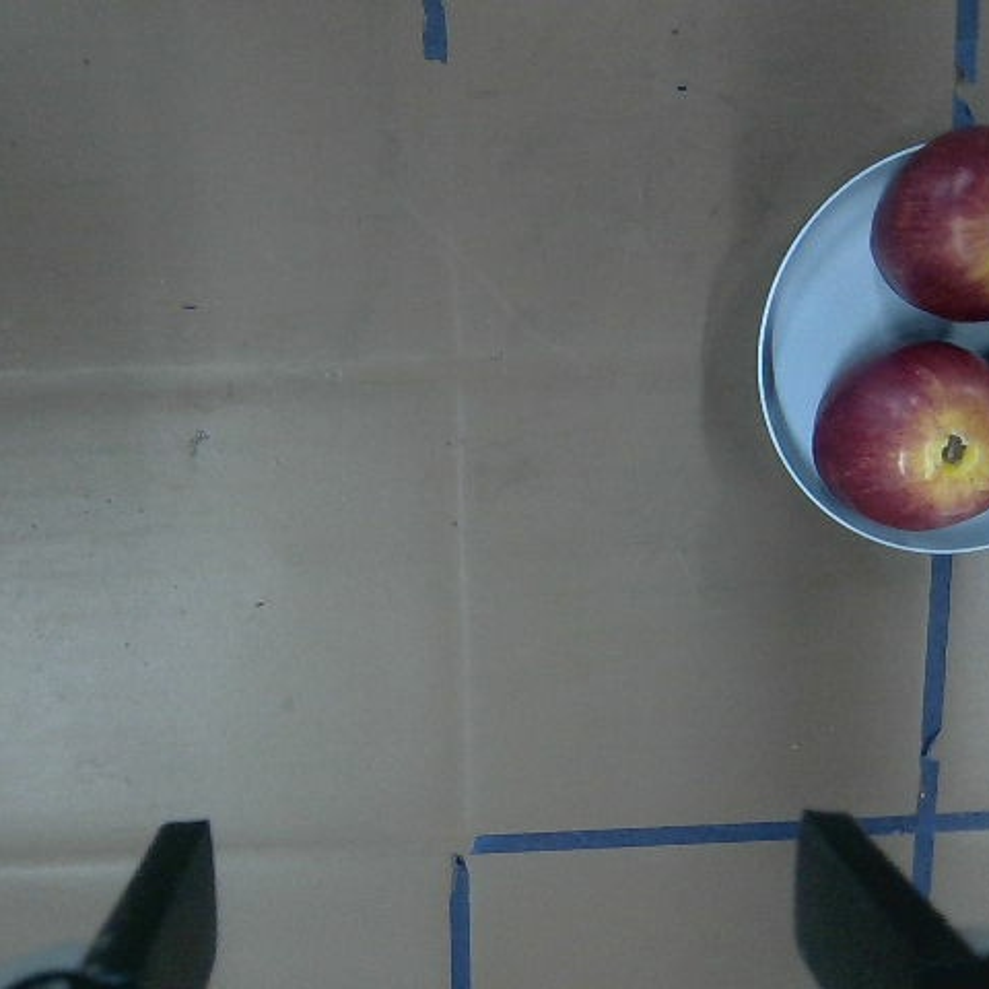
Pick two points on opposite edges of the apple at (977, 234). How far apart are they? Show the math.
True span: about 7.5 cm
Edges: (977, 126), (977, 320)
Span in pixels = 320 - 126 = 194 px
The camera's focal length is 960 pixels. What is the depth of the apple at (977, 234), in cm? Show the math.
Depth = focal length * true span / span in pixels = 960 * 7.5 / 194 = 37.1 cm
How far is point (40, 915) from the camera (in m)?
0.478
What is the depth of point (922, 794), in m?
0.481
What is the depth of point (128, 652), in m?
0.458
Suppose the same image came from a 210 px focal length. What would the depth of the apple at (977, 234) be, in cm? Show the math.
Depth = focal length * true span / span in pixels = 210 * 7.5 / 194 = 8.1 cm
